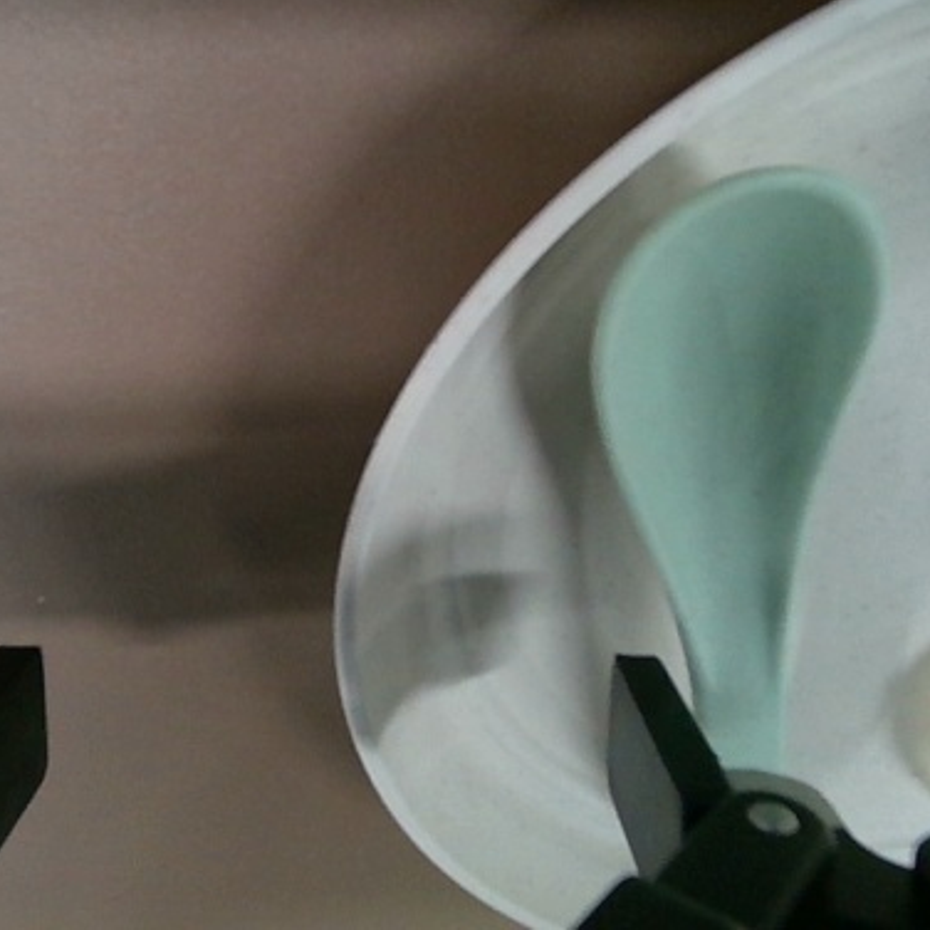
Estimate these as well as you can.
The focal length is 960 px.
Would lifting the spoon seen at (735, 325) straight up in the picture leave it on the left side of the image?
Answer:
No.
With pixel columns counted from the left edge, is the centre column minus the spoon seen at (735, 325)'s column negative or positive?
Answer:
Negative.
